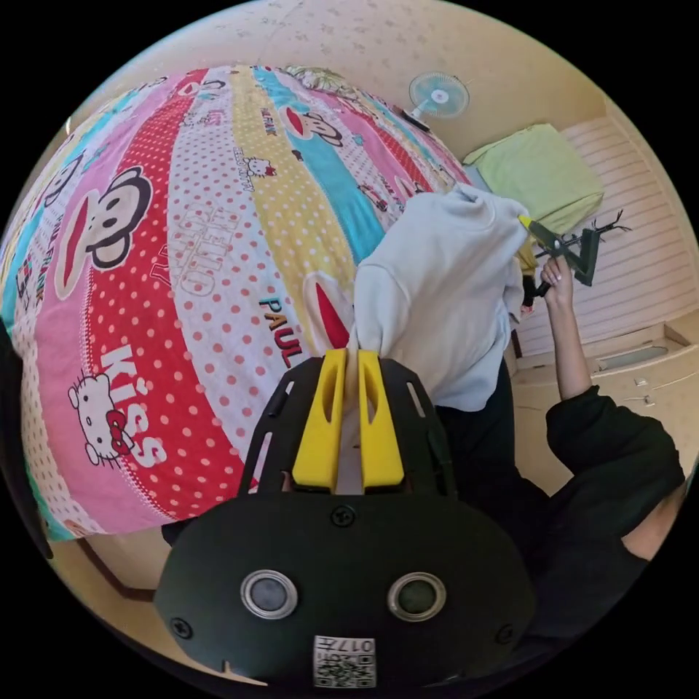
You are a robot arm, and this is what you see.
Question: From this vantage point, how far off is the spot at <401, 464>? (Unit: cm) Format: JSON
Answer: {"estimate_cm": 6.4}

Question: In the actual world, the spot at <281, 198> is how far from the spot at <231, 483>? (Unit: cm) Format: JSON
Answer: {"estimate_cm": 32.6}

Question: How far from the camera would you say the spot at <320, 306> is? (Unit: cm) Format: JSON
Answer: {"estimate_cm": 20.2}

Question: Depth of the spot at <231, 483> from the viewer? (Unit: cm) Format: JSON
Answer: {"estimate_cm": 14.7}

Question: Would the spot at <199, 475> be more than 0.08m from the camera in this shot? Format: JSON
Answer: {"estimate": true}

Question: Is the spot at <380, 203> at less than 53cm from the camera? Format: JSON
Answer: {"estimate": true}

